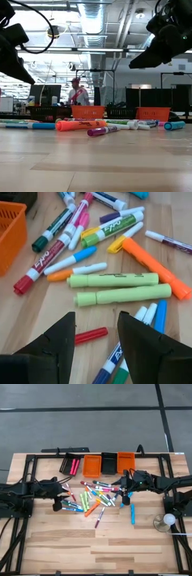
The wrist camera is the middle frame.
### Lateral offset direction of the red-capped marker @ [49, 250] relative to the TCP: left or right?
Left

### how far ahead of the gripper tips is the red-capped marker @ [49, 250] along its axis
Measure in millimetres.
172mm

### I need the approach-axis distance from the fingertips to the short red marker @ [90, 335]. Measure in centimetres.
7.4cm

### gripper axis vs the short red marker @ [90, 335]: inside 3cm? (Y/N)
N

